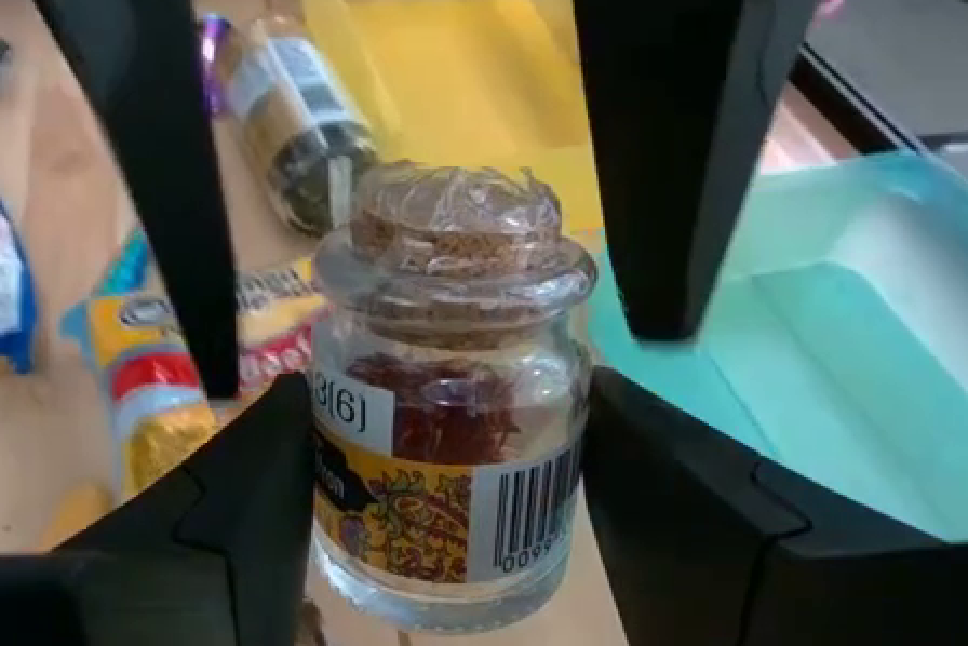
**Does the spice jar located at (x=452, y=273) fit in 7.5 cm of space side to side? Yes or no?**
Yes.

